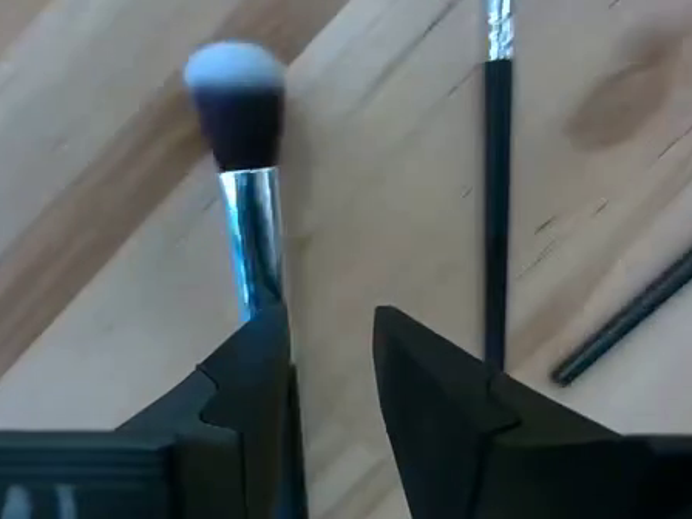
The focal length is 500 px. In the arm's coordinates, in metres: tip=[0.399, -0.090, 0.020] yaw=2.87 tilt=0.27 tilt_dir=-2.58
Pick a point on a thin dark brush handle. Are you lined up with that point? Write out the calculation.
Thin dark brush handle: pixel (669, 288)
Spot straight below the gripper: (321, 313)
Offset right in the picture ≈ 0.094 m
Offset up in the picture ≈ 0.004 m
Picture right, in the arm's axes = (cos(yaw), sin(yaw)) = (cos(2.87), sin(2.87)) = (-0.963, 0.268)
Picture up, in the arm's axes = (-sin(yaw), cos(yaw)) = (-0.268, -0.963)
Move = offset right · picture right + offset up · picture up = 0.094 · (-0.963, 0.268) + 0.004 · (-0.268, -0.963) = (-0.092, 0.021) m
Goal = tip + move = (0.399, -0.090) + (-0.092, 0.021) = (0.307, -0.069) m
Length of the move = √((-0.092)² + 0.021²) = 0.094 m
Lined up (within 0.02 m)? 0.094 ≥ 0.02, so no
